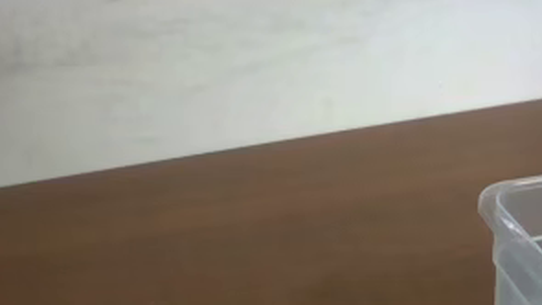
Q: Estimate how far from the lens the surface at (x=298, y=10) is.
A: About 59.3 cm
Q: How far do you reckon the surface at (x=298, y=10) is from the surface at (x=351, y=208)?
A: About 21.0 cm
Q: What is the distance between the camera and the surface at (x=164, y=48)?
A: About 58.8 cm
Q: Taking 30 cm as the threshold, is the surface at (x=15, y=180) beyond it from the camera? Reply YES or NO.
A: YES
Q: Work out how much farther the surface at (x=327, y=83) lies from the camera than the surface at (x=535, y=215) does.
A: About 32.1 cm
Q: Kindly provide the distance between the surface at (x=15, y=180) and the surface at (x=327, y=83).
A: About 34.5 cm
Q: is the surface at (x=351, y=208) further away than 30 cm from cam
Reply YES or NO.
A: YES
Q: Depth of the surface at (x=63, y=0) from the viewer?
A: About 55.7 cm
